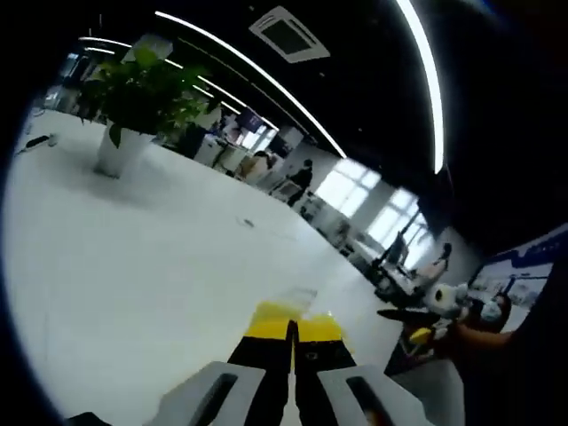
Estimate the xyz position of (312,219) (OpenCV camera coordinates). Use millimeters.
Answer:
(517, -317, 5062)

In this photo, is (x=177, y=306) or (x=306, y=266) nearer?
(x=177, y=306)

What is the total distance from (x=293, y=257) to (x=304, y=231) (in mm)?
448

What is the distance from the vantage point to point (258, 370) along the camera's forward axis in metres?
0.05

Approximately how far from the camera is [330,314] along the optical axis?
1.435 feet

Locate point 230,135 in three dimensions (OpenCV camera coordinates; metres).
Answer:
(-1.172, -1.776, 3.007)

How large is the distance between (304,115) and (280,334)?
228.73 inches

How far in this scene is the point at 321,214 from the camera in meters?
5.04

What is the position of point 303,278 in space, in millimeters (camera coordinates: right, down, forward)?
(27, 134, 527)

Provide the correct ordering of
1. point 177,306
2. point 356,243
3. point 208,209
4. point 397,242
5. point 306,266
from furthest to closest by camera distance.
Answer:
point 356,243, point 397,242, point 306,266, point 208,209, point 177,306

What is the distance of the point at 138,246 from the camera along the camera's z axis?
0.23 meters

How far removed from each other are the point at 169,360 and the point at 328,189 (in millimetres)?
5554

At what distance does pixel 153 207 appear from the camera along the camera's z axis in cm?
33.4

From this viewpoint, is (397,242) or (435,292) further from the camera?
(397,242)

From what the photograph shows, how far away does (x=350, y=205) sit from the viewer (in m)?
4.95

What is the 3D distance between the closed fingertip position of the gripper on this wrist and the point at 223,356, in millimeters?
149

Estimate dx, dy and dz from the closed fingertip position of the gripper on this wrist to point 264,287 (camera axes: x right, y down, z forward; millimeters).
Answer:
(-59, 67, 250)

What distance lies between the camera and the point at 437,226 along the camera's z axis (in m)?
1.04

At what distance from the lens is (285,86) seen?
10.521 ft

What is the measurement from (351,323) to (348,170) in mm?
5375

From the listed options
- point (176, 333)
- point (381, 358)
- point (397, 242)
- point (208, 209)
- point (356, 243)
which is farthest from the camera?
point (356, 243)

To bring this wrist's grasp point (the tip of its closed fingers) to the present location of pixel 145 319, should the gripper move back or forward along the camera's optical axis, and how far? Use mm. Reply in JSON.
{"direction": "forward", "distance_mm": 26}

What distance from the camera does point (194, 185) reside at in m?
0.59

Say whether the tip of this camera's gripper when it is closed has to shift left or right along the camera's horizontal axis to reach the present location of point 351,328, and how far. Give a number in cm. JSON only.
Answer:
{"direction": "right", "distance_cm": 15.5}

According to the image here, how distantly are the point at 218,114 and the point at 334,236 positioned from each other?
12.992 feet

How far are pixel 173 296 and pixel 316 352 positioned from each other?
0.23m
